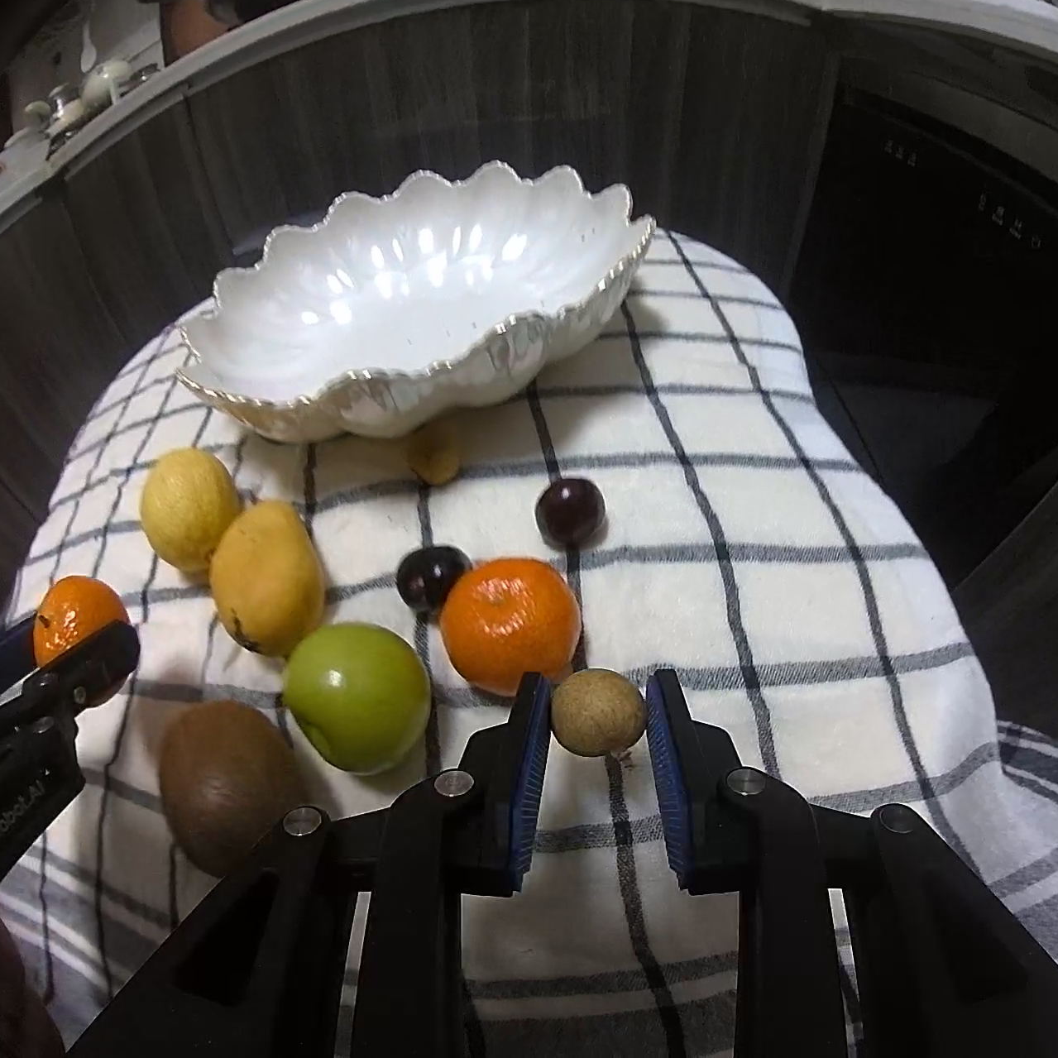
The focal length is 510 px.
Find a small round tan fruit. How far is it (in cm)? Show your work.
Position in the image: (598, 713)
Endpoints: (599, 668), (599, 756)
Span in pixels = 756 − 668 = 88 px
Real span ≈ 2.0 cm
Distance from the camera = focal length × real span / span in pixels = 510 × 2.0 / 88 = 11.6 cm
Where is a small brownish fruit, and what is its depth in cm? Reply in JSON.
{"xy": [434, 455], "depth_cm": 21.2}
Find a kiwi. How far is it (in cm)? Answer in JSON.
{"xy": [222, 798], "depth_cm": 10.4}
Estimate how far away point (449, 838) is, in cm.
6.4
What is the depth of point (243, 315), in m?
0.255
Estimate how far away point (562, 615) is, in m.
0.159
